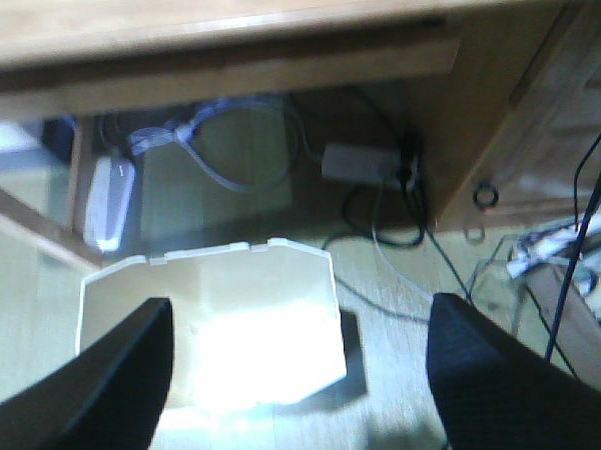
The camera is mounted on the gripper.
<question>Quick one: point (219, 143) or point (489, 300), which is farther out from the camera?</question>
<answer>point (219, 143)</answer>
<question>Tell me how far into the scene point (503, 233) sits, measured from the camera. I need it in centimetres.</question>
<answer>109.6</answer>
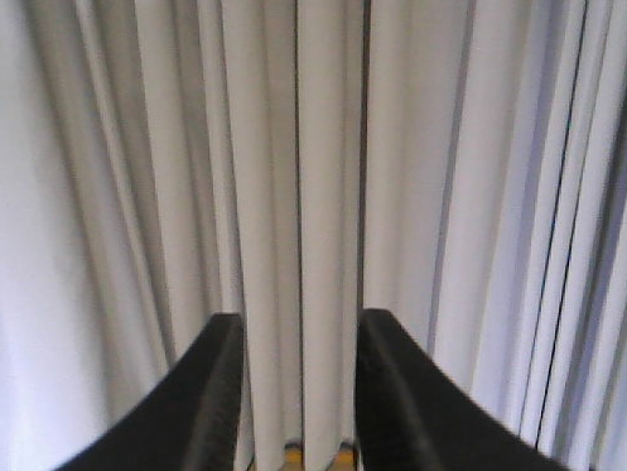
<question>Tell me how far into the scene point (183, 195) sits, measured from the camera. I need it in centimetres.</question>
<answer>105.0</answer>
